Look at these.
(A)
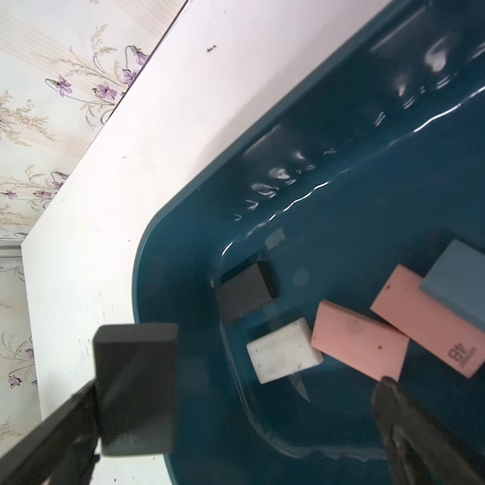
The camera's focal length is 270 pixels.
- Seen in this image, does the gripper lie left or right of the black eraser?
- right
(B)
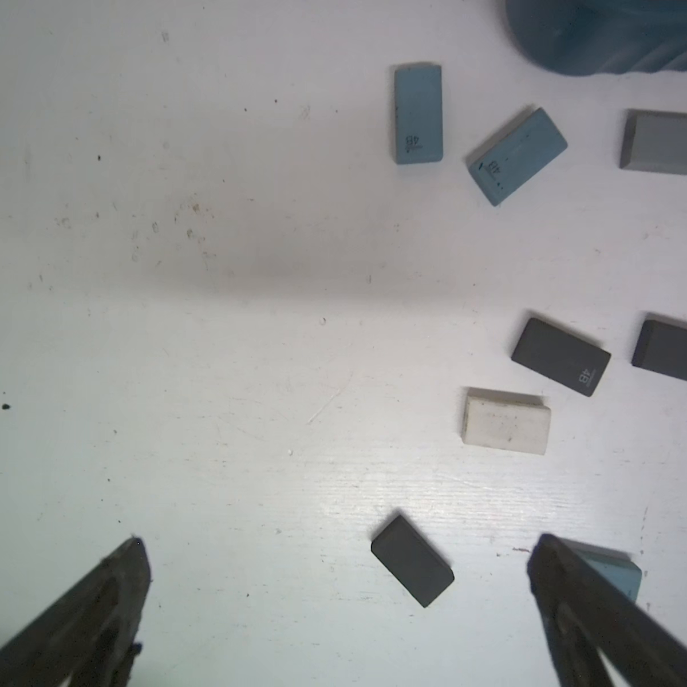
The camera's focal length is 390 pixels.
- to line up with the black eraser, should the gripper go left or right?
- right
